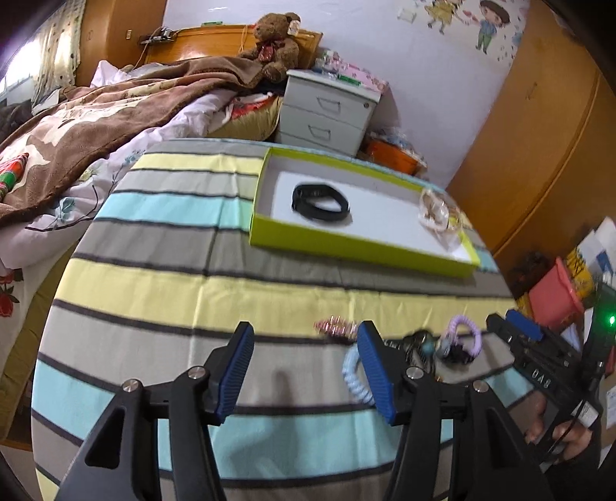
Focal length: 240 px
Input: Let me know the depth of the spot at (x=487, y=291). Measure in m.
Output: 0.263 metres
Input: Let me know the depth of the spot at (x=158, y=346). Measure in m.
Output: 0.134 metres
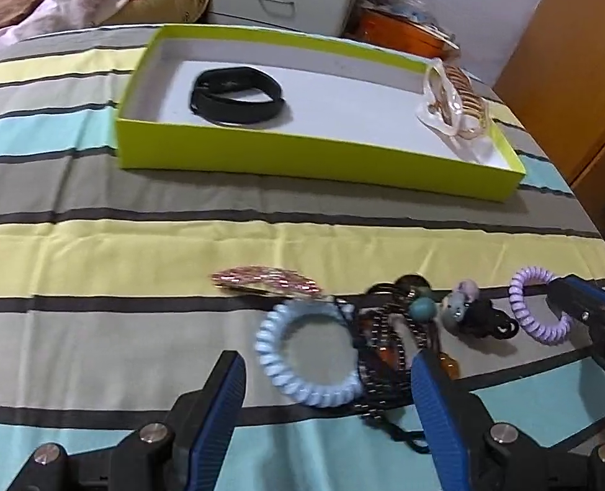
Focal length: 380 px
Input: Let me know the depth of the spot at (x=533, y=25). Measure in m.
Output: 1.010 metres
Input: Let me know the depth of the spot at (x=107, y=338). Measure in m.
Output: 0.144 metres
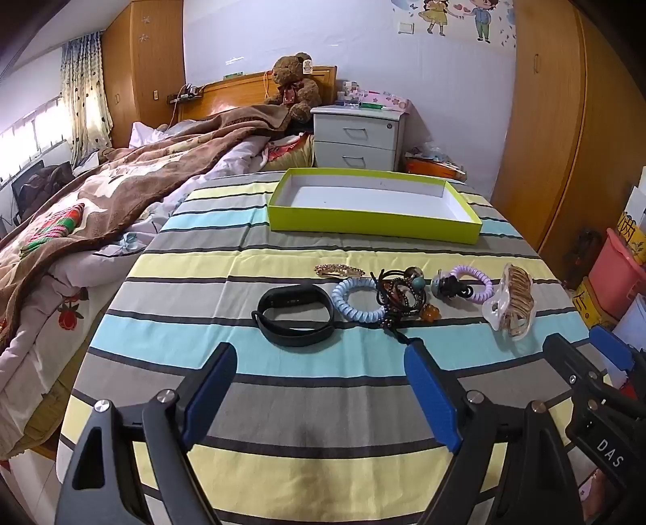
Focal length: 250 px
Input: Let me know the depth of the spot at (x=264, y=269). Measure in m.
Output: 0.250 metres
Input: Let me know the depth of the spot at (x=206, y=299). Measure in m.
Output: 0.220 metres
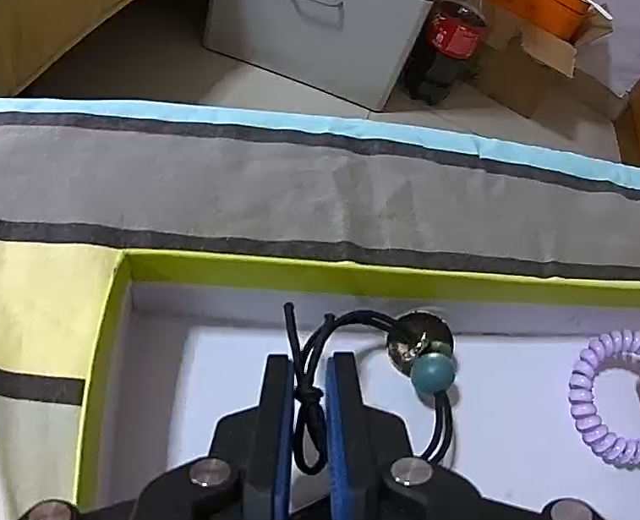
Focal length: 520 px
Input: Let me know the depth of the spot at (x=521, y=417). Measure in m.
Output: 0.162 metres
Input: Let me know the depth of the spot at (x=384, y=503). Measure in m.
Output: 0.073 metres
